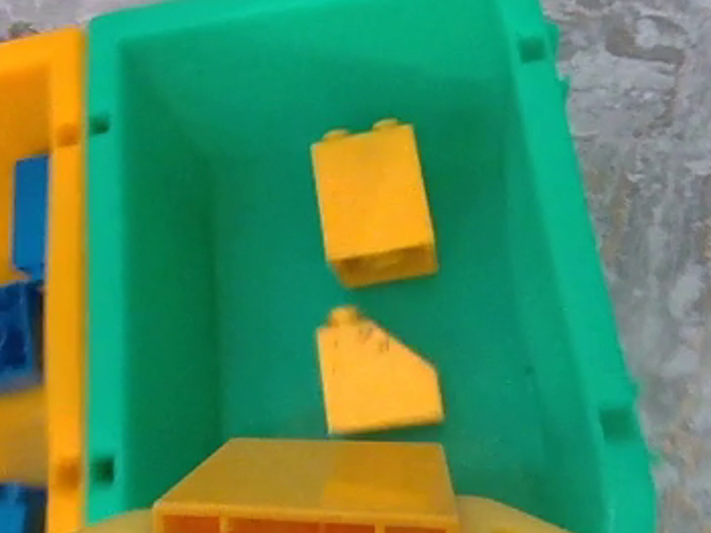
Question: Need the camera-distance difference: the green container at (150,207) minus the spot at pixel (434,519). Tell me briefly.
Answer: 135 mm, approximately.

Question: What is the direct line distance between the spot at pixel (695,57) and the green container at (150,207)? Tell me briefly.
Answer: Roughly 185 mm.

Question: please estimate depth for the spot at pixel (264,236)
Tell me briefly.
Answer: About 269 mm from the camera.

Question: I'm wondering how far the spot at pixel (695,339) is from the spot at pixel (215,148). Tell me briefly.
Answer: Around 163 mm.

